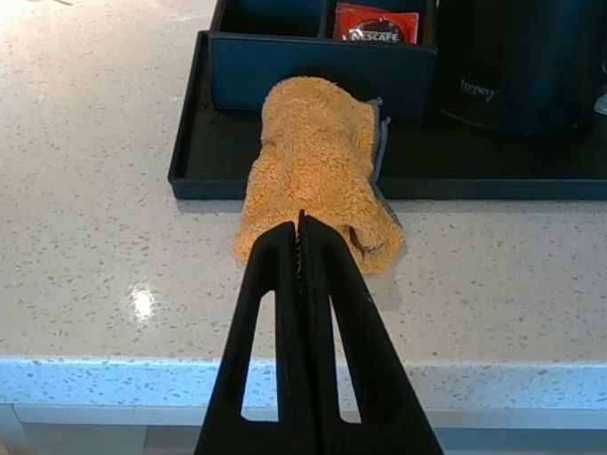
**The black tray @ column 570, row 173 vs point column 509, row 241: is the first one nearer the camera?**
No

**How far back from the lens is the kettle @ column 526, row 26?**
Approximately 38.5 cm

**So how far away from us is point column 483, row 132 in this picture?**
Approximately 42.9 cm

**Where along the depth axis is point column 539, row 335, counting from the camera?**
Approximately 28.9 cm

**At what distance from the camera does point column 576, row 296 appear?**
Approximately 31.2 cm

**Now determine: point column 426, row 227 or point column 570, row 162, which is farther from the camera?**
Point column 570, row 162

